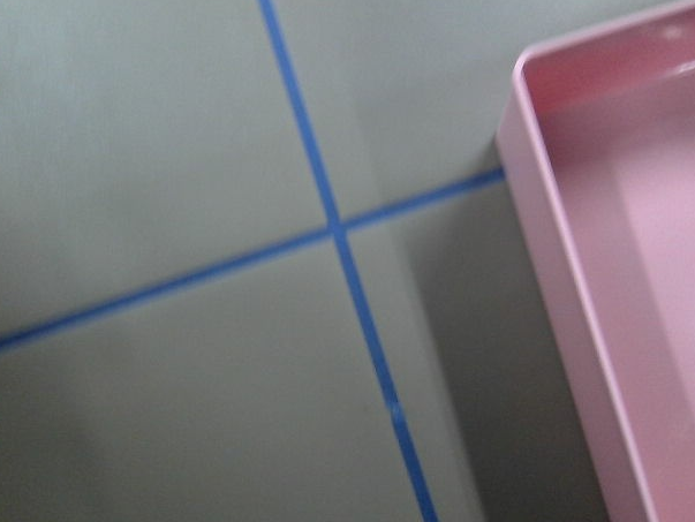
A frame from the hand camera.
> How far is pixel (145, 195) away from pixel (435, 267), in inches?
8.8 inches
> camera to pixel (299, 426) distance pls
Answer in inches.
15.2 inches
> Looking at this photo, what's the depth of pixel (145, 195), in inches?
15.9 inches
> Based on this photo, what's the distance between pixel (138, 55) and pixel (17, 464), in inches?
12.7 inches
